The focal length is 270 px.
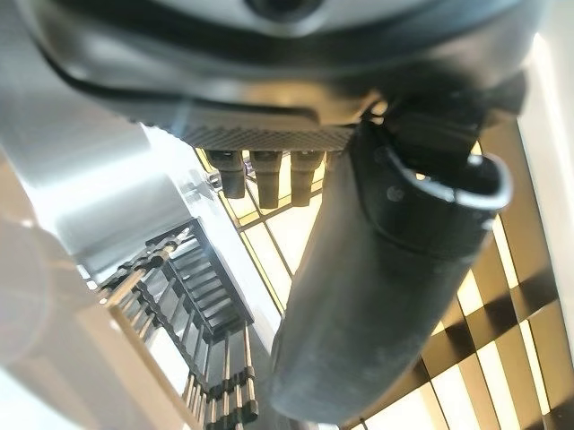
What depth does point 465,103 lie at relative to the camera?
5.2cm

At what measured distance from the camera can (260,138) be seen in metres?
0.075

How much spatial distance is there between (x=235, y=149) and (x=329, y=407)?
0.279ft

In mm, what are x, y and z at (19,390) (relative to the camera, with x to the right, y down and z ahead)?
(-70, 40, 67)

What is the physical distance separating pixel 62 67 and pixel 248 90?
3.5 centimetres

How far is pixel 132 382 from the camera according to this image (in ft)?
0.306

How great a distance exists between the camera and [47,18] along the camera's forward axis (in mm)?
43

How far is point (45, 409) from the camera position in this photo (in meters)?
0.070

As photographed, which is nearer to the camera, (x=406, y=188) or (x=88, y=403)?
(x=406, y=188)

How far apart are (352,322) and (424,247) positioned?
0.026 meters

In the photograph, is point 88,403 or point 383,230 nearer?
point 383,230

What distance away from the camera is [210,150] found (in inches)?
3.64

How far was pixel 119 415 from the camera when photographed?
0.085 metres

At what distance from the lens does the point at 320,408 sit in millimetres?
87

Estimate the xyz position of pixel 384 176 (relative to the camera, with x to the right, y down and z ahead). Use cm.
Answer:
(1.6, -1.0, 5.3)

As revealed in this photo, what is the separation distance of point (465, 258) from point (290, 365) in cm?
5.9

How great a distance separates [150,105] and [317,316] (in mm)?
64

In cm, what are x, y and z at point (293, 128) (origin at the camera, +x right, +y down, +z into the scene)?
(-0.2, -2.4, 6.8)

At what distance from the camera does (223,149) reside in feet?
0.277
